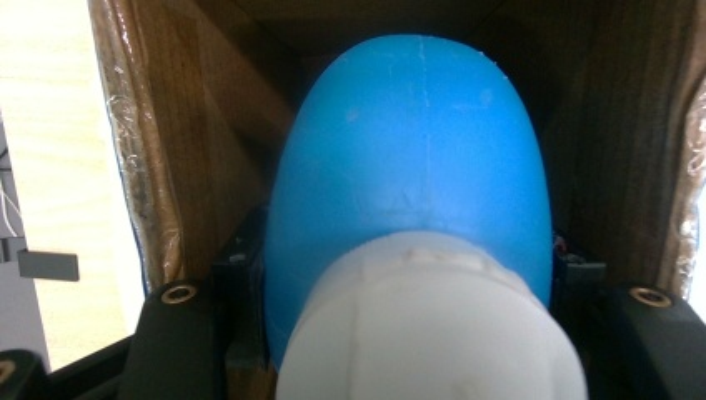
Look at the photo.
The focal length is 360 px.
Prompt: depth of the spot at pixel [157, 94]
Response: approximately 2.7 inches

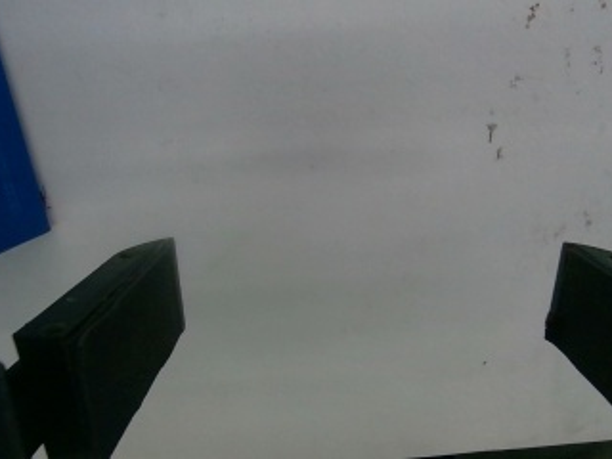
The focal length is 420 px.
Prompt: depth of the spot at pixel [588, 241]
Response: approximately 7.1 inches

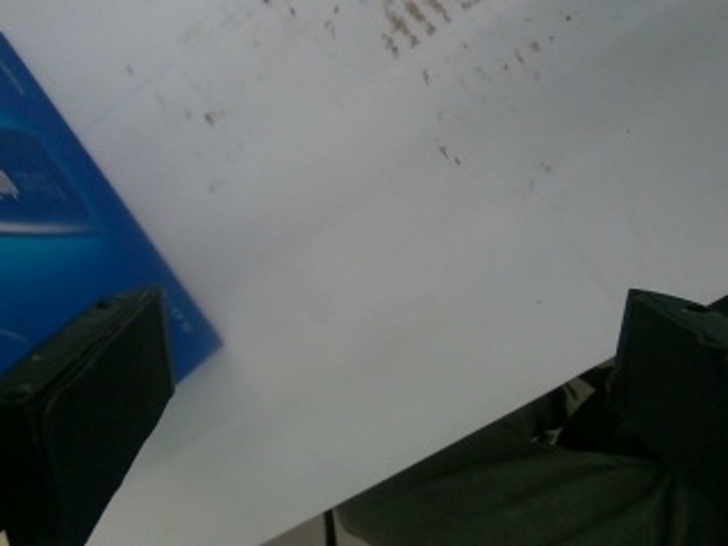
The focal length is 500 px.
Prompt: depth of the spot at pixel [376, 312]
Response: approximately 12.5 inches

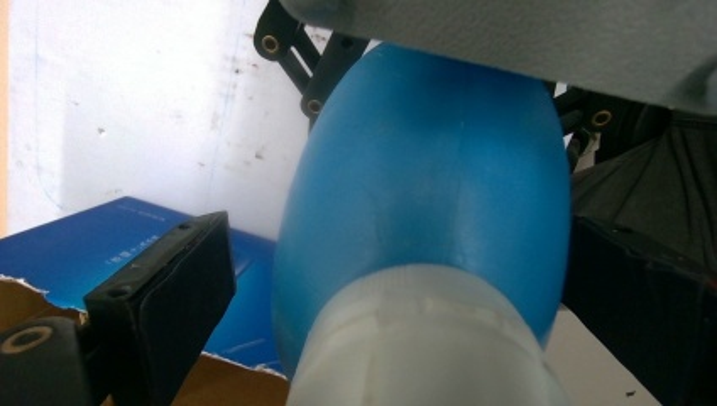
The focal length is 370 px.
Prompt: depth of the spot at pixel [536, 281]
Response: approximately 2.7 inches

